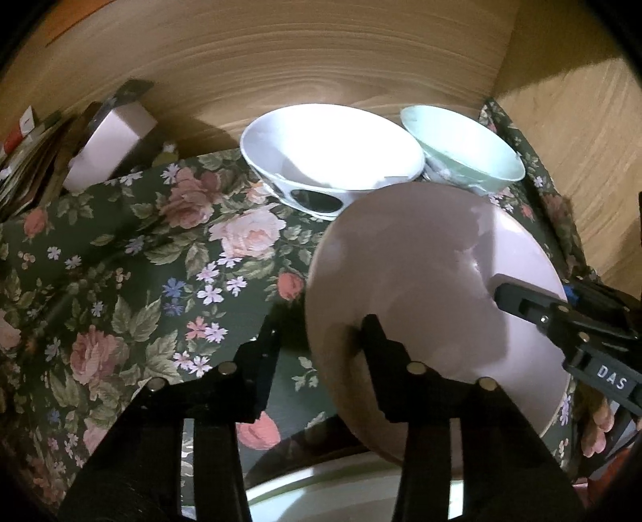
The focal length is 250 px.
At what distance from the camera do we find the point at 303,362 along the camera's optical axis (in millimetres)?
128

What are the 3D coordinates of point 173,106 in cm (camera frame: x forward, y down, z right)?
(16.0, -13.7, -13.3)

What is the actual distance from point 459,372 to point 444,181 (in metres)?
0.16

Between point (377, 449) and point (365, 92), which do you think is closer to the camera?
point (377, 449)

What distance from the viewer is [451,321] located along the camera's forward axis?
136 mm

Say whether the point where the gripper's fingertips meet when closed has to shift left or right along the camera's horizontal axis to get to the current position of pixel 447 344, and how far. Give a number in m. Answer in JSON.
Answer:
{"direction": "right", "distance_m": 0.077}

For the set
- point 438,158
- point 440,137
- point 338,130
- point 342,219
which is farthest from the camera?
point 440,137

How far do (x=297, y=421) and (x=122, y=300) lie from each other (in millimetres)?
146

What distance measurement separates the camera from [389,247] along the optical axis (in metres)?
0.14

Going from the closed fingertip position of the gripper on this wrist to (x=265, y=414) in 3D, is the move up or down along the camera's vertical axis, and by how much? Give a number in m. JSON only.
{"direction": "down", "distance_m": 0.050}

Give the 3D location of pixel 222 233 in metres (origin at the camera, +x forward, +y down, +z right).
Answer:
(0.170, -0.018, -0.072)

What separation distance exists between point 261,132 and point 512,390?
26.3cm

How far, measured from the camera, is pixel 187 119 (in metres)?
0.18

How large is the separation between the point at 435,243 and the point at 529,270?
2.79 inches

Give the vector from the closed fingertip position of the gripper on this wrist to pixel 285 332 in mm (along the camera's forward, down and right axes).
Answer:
(6, 8, -20)

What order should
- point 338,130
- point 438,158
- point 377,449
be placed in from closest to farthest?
point 377,449
point 438,158
point 338,130

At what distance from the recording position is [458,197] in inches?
5.34

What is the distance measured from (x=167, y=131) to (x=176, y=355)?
0.20 metres

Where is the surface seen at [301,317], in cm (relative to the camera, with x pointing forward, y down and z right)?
(14.3, 3.5, -1.1)

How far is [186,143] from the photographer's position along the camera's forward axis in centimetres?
19.6

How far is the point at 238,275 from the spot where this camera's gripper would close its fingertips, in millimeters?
63

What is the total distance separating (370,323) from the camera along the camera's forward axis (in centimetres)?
10.4

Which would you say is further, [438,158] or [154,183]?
[438,158]

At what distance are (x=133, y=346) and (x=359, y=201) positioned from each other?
0.554 ft

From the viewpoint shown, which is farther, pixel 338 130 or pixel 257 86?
pixel 338 130

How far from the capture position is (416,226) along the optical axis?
141 mm

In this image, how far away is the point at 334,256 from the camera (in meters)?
0.11
